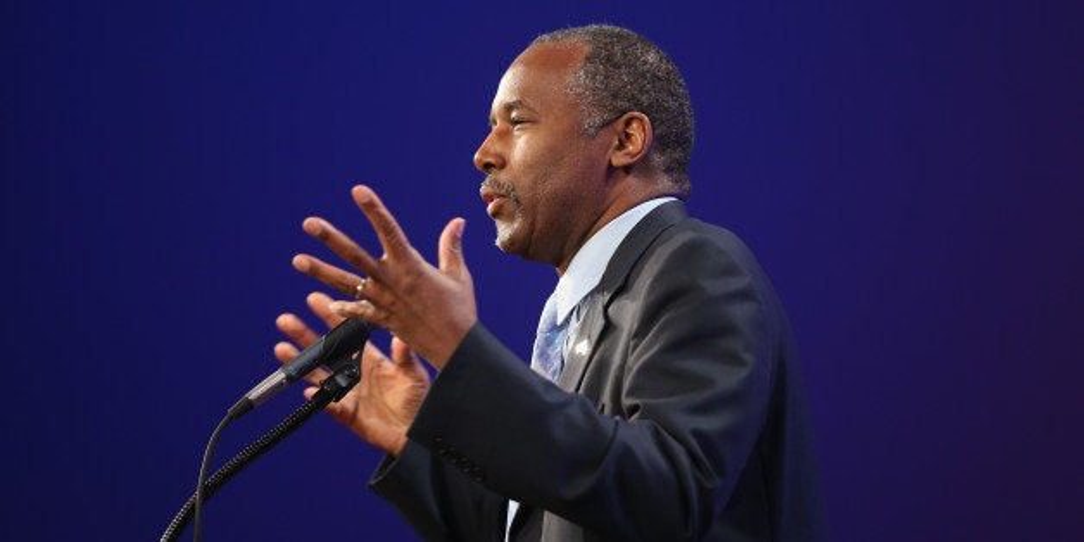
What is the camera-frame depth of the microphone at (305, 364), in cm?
691.1
